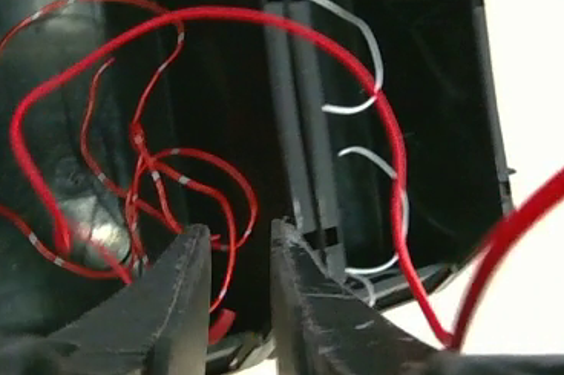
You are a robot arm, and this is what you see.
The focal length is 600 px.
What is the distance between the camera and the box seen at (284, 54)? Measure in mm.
211 millimeters
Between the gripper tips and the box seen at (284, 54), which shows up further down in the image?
The gripper tips
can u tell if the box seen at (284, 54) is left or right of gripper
Right
